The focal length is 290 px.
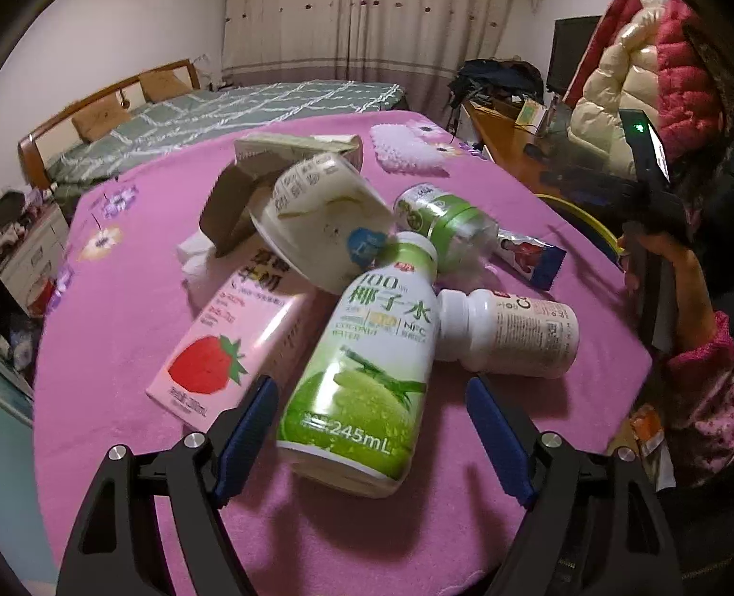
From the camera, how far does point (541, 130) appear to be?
4.412ft

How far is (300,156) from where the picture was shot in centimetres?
20.7

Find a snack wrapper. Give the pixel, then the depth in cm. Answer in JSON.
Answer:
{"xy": [528, 252], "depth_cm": 21.0}

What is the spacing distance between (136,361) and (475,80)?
2.58 m

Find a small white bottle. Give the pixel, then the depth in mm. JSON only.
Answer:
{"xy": [509, 333], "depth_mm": 137}

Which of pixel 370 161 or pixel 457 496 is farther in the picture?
pixel 370 161

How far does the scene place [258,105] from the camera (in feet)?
4.54

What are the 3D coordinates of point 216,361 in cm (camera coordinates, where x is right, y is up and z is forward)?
(-6.8, -2.8, 11.7)

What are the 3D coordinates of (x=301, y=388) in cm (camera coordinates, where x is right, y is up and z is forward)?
(-2.4, -3.3, 10.1)

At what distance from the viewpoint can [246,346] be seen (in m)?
0.12

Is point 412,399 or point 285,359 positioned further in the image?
point 285,359

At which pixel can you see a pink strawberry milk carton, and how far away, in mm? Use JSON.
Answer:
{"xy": [228, 345], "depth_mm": 123}

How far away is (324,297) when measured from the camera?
17.0cm

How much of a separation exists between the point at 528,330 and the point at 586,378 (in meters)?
0.09

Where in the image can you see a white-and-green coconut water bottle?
(366, 364)

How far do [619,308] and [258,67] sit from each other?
370.3 centimetres

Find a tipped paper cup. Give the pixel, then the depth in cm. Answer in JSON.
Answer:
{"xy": [319, 221], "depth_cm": 14.3}

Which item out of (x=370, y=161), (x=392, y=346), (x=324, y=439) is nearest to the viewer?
(x=324, y=439)

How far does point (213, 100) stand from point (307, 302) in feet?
8.25

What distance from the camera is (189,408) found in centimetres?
10.1

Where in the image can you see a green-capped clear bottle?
[443,221]

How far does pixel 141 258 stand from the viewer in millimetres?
219

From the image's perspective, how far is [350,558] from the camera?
96 mm
